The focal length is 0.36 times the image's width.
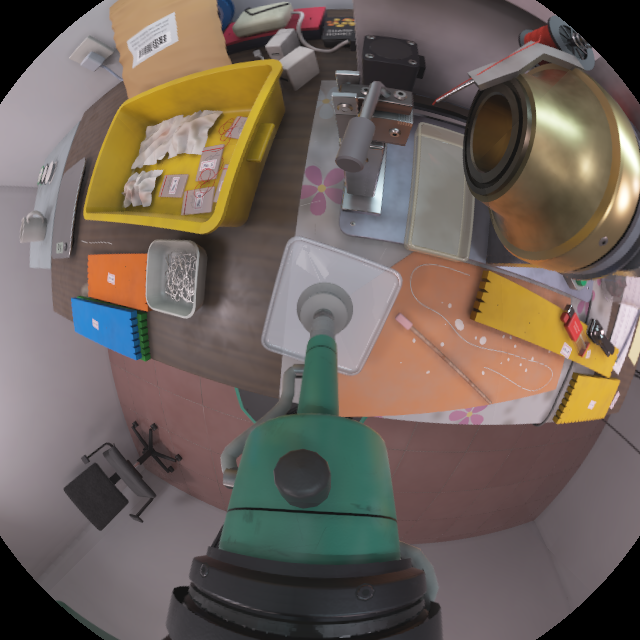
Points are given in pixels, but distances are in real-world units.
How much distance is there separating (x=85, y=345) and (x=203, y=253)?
188.9 centimetres

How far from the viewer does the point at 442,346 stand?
0.685ft

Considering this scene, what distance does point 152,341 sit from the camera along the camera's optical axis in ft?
0.884

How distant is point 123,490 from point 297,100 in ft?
9.807

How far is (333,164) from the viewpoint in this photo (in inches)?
7.45

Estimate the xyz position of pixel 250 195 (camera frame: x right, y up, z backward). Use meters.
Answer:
(-0.066, 0.118, -0.192)

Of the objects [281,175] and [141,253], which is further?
[141,253]

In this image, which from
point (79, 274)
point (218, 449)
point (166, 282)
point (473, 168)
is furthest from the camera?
point (218, 449)

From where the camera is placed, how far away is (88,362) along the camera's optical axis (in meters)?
1.135

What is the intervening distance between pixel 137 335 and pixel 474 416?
1.479 feet

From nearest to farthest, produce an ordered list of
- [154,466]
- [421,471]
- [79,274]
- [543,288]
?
1. [543,288]
2. [79,274]
3. [421,471]
4. [154,466]

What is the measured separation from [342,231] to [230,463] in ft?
0.622

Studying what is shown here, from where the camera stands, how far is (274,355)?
0.240 metres

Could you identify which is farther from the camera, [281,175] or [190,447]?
[190,447]

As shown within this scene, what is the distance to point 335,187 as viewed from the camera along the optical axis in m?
0.194

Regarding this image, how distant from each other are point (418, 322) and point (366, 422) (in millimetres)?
1019

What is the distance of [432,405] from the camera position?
0.223m

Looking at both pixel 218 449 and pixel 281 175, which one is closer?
pixel 281 175

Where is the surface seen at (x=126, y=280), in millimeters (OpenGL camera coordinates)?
(-271, 55, -244)

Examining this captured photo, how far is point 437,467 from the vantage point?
42.62 inches

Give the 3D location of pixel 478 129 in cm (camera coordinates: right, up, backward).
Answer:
(8.4, 10.1, -7.3)

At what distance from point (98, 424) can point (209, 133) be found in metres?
2.281

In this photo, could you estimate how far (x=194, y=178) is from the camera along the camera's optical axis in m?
0.209
